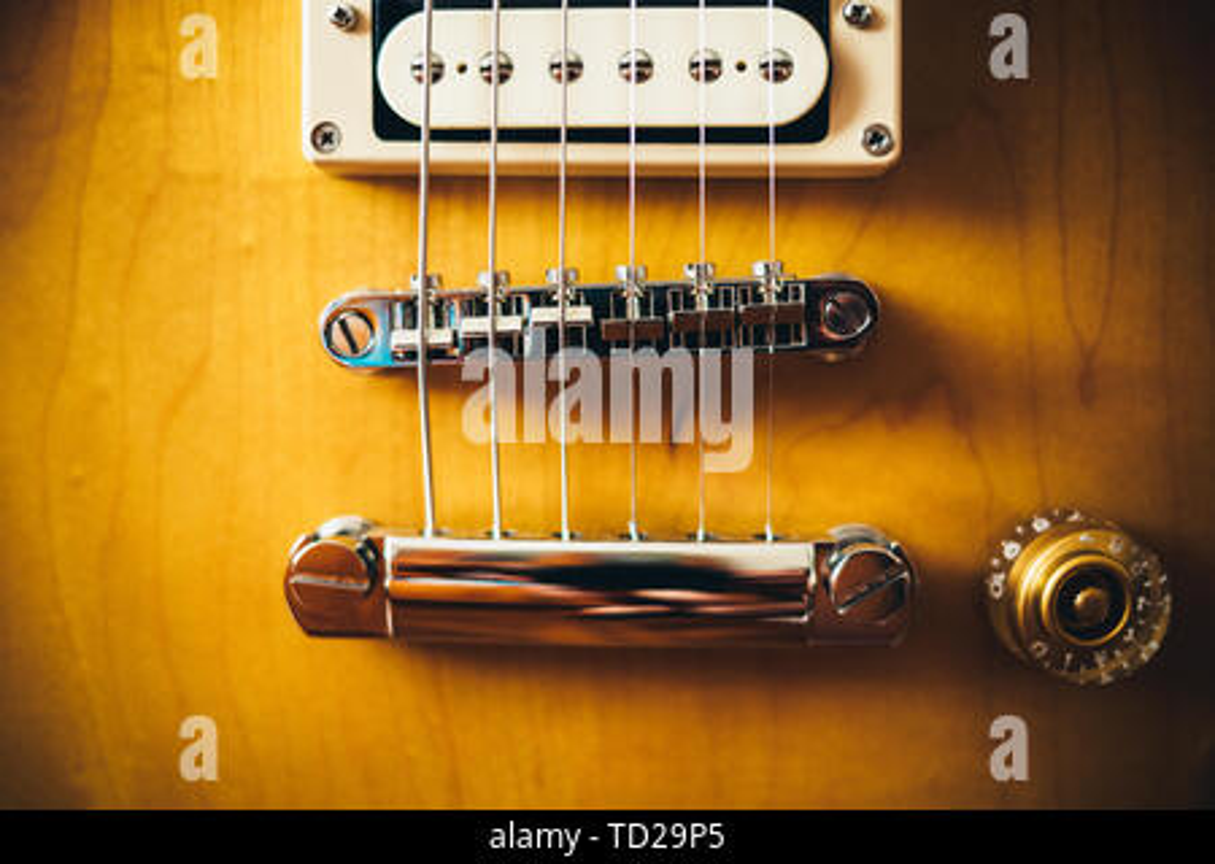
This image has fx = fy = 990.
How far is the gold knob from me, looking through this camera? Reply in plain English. The distance between the camera and the gold knob comes out to 14.4 cm.
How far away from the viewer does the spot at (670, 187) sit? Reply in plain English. The spot at (670, 187) is at a depth of 15.0 cm.
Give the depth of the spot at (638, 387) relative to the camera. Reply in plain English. The estimated depth of the spot at (638, 387) from the camera is 15.0 cm.
